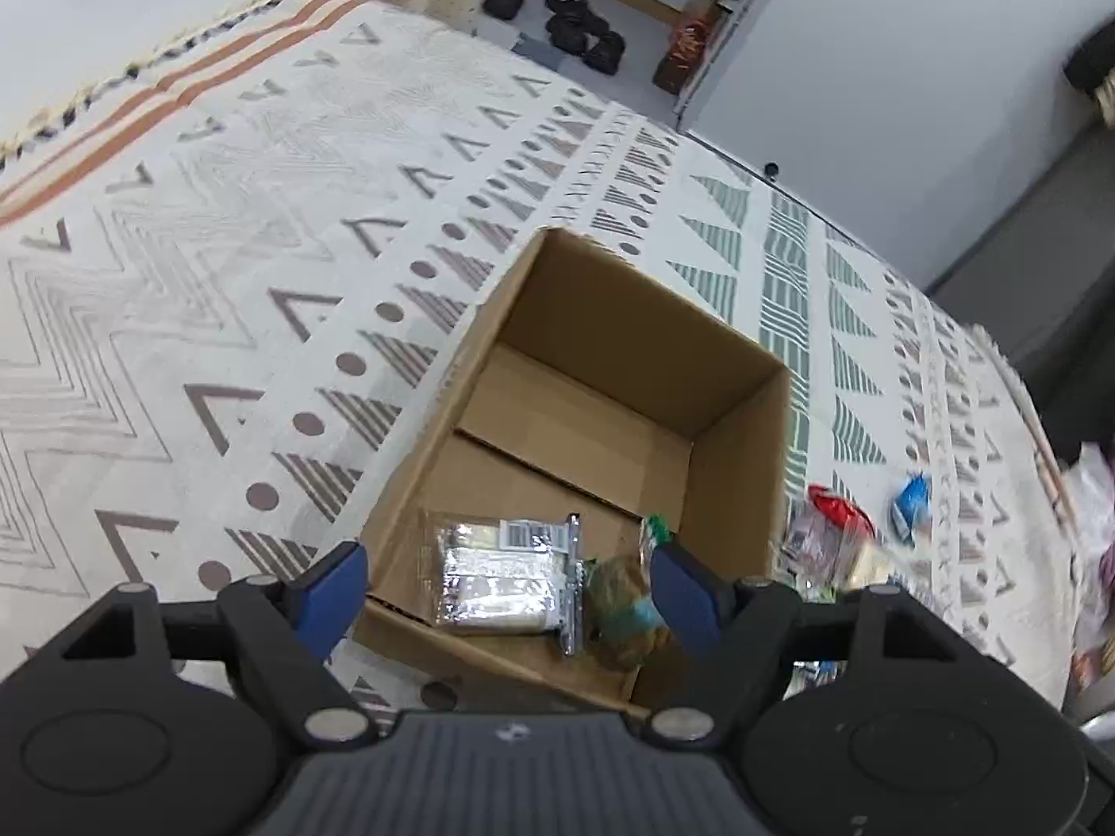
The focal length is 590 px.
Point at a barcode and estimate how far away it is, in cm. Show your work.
Position in the image: (519, 534)
Endpoints: (502, 534), (567, 537)
Size in pixels = sqrt((567 - 502)^2 + (537 - 534)^2) = 65 px
True size ≈ 3.2 cm
Depth = focal length * true size / size in pixels = 590 * 3.2 / 65 = 29.0 cm
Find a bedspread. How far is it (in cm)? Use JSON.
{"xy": [167, 345], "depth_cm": 29.2}
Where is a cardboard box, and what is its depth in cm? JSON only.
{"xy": [594, 395], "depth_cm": 35.7}
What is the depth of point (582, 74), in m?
1.605
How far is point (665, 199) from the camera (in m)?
0.536
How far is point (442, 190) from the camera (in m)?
0.433
